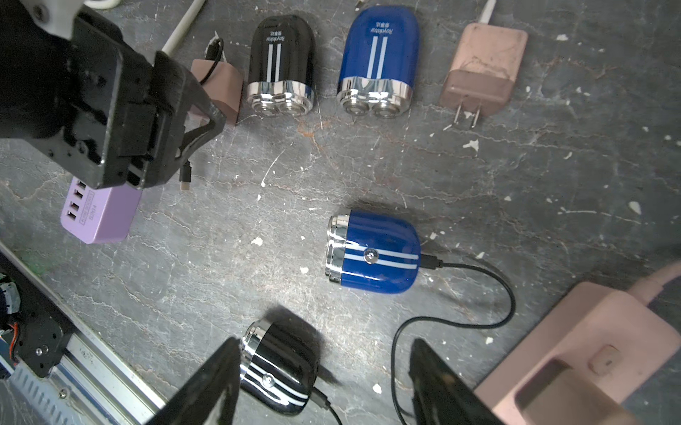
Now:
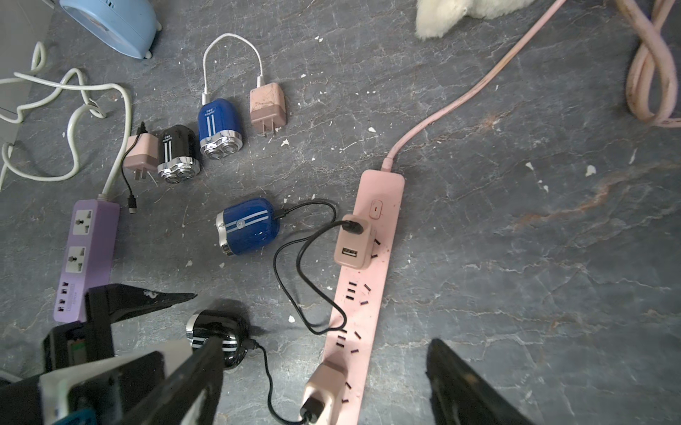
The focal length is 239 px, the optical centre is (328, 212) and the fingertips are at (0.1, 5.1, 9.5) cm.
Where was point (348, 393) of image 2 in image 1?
out of view
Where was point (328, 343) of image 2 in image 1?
out of view
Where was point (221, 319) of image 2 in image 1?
[293, 354]
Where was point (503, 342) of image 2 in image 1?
out of view
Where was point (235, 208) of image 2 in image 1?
[367, 224]
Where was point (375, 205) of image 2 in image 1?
[611, 357]
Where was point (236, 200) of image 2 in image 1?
[356, 193]
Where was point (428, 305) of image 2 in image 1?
out of view
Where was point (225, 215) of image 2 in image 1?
[350, 229]
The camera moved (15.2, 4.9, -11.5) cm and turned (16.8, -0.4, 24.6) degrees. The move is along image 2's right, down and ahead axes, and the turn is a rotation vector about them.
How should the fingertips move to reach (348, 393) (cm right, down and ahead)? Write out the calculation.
Same point in image 1: out of view, so can't triangulate
Depth by eye ≈ 22.1 cm
Right of the camera ≈ 1.9 cm
Down from the camera ≈ 15.6 cm
From the fingertips = (right, down, depth) − fingertips = (1.9, 15.6, 22.1) − (0.1, 5.1, 9.5) = (1.8, 10.5, 12.6) cm
Is that point where the fingertips would close? no
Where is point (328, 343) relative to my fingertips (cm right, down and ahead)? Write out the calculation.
Same point in image 1: out of view, so can't triangulate
Depth by eye ≈ 23.2 cm
Right of the camera ≈ 0.1 cm
Down from the camera ≈ 11.8 cm
From the fingertips = (right, down, depth) − fingertips = (0.1, 11.8, 23.2) − (0.1, 5.1, 9.5) = (0.0, 6.7, 13.7) cm
Is that point where the fingertips would close? no
